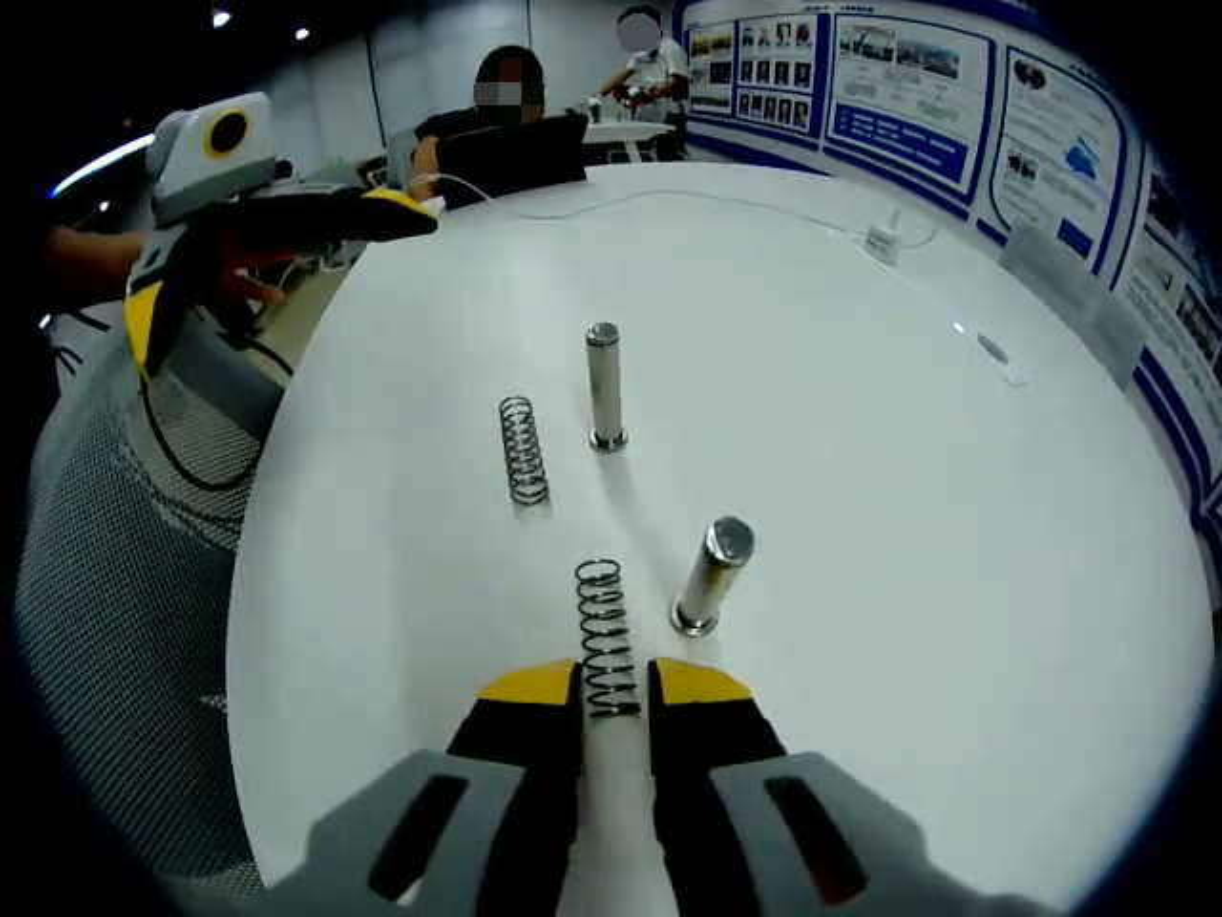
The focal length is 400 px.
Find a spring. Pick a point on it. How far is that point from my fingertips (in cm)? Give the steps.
Where the fingertips would meet: at (630, 656), depth ≈ 12.5 cm
Spring: at (600, 587), depth ≈ 13.8 cm
Ahead = object depth − fingertip depth = 13.8 − 12.5 = 1.3 cm
Right of the fingertips ≈ -1.0 cm
Down from the fingertips ≈ -2.1 cm
Total distance = √(ahead² + right² + down²) = √(1.3² + (-1.0)² + (-2.1)²) = 2.7 cm
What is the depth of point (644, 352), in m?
0.22
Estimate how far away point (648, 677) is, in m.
0.11
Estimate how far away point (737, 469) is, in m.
0.17
